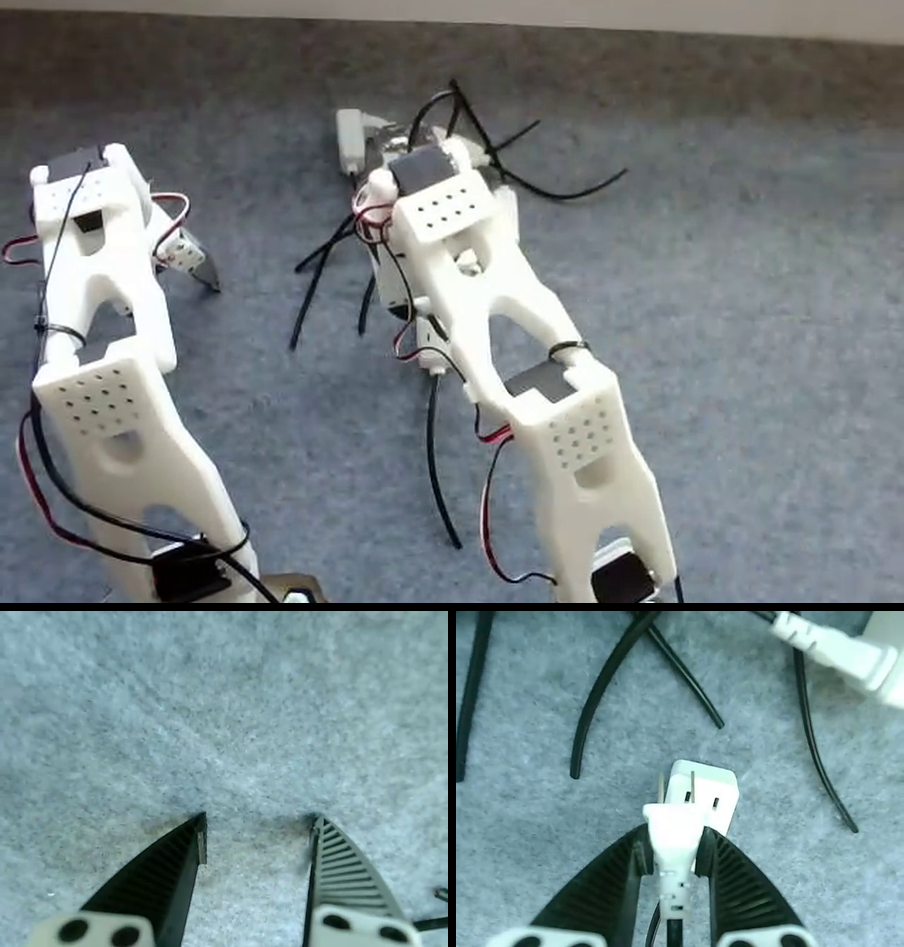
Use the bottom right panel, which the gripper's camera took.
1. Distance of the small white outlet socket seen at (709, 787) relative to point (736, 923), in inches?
2.3 inches
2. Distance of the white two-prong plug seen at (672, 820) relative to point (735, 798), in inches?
1.1 inches
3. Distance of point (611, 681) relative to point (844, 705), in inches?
3.7 inches
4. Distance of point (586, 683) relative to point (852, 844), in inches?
5.8 inches
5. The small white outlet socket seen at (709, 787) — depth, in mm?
129 millimeters
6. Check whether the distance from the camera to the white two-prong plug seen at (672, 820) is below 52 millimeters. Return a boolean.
false
